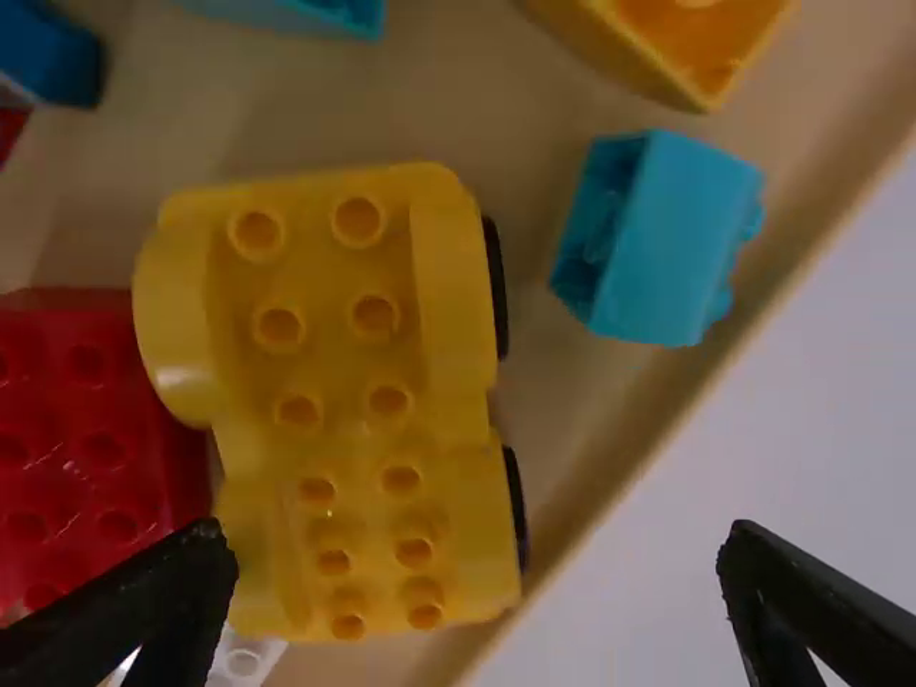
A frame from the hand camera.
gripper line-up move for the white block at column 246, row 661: left by 56 mm; down by 57 mm
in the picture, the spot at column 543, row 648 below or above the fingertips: below
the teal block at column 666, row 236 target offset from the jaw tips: right by 30 mm; up by 50 mm; forward by 16 mm
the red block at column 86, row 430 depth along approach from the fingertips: 15 mm
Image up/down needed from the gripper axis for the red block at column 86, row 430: up
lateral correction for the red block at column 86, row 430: left
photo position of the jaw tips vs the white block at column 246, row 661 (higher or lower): higher
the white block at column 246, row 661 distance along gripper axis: 19 mm
